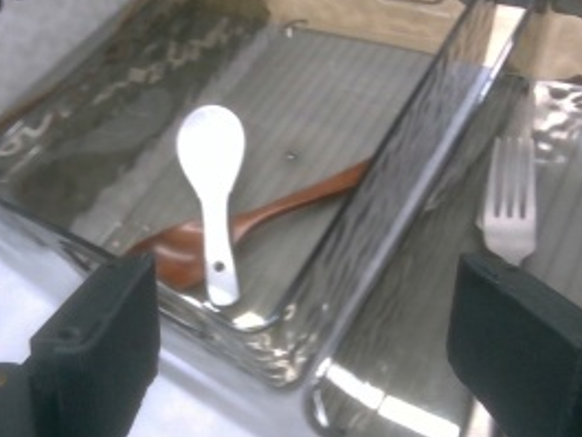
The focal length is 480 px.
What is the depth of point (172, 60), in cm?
31.8
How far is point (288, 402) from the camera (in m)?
0.219
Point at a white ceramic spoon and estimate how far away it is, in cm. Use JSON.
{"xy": [211, 135], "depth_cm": 29.4}
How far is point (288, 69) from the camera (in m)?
0.345
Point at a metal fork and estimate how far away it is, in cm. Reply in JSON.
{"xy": [508, 220], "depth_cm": 23.6}
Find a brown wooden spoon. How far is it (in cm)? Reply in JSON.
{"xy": [174, 244], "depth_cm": 25.2}
